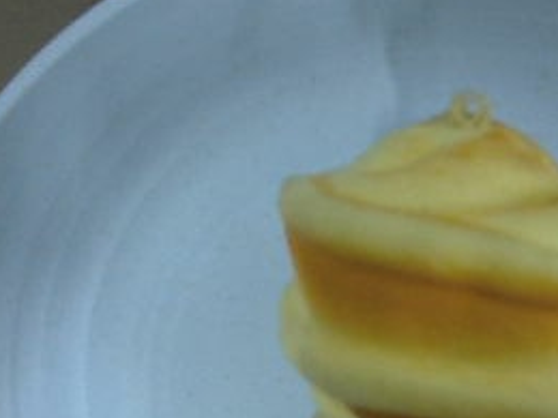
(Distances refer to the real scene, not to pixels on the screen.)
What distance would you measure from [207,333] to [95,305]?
2.3 cm

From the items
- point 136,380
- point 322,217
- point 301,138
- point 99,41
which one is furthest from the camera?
point 136,380

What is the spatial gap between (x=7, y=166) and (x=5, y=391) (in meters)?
0.050

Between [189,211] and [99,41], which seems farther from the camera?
[189,211]

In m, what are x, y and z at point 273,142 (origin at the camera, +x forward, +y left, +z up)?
(0.188, 0.001, 0.013)

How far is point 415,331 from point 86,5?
0.102m

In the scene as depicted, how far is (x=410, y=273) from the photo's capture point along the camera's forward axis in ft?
0.396

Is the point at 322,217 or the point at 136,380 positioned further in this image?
the point at 136,380

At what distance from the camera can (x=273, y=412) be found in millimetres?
207

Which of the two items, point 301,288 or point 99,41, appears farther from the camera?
point 99,41

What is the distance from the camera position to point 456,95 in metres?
0.179

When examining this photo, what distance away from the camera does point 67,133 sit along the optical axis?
0.179m

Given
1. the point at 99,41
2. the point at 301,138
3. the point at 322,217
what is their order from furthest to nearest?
1. the point at 301,138
2. the point at 99,41
3. the point at 322,217

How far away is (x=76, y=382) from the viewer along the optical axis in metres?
0.208

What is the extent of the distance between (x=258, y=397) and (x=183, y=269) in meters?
0.031

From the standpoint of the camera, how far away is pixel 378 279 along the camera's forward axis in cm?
12.2

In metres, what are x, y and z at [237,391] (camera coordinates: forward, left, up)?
(0.207, 0.008, -0.037)

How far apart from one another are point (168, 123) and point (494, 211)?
7.8cm

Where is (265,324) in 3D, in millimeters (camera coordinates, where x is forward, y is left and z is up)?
(201, 3, -23)

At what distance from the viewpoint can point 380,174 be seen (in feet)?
0.428

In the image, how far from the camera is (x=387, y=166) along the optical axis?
13.2cm

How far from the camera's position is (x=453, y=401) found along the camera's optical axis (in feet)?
0.398

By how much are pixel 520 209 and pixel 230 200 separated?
8.0 cm
